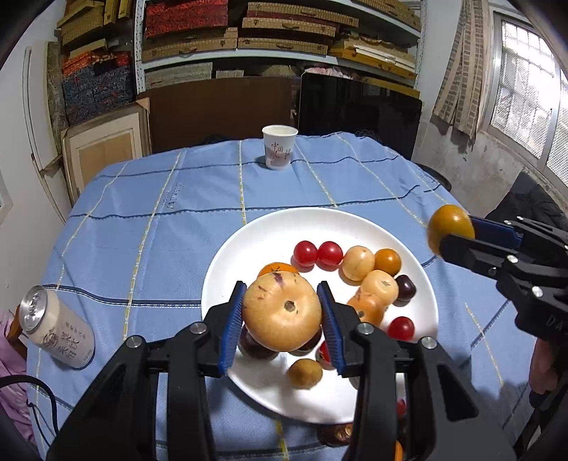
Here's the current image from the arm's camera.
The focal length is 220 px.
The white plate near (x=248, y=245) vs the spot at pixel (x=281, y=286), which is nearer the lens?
In this photo, of the white plate near (x=248, y=245) and the spot at pixel (x=281, y=286), the one closer to the camera is the spot at pixel (x=281, y=286).
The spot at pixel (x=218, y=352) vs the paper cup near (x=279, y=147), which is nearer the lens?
In this photo, of the spot at pixel (x=218, y=352) and the paper cup near (x=279, y=147), the one closer to the camera is the spot at pixel (x=218, y=352).
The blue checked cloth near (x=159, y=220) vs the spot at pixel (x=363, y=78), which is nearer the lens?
In this photo, of the blue checked cloth near (x=159, y=220) and the spot at pixel (x=363, y=78), the one closer to the camera is the blue checked cloth near (x=159, y=220).
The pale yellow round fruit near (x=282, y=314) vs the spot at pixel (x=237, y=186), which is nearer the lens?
In this photo, of the pale yellow round fruit near (x=282, y=314) and the spot at pixel (x=237, y=186), the one closer to the camera is the pale yellow round fruit near (x=282, y=314).
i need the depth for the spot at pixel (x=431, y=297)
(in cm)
In this image, the depth of the spot at pixel (x=431, y=297) is roughly 20.3 centimetres.
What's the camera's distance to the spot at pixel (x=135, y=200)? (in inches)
The spot at pixel (x=135, y=200) lies at roughly 13.6 inches from the camera.
